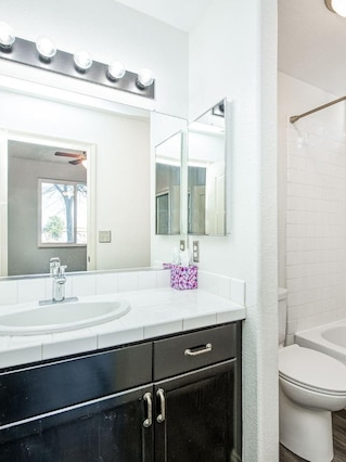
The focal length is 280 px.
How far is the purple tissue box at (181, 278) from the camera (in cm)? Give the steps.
Opposite edges: (164, 268), (197, 268)
True size ≈ 19.5 cm
Size in pixels = 197 − 164 = 33 px
Distance = focal length × true size ÷ size in pixels = 280 × 19.5 ÷ 33 = 165.5 cm
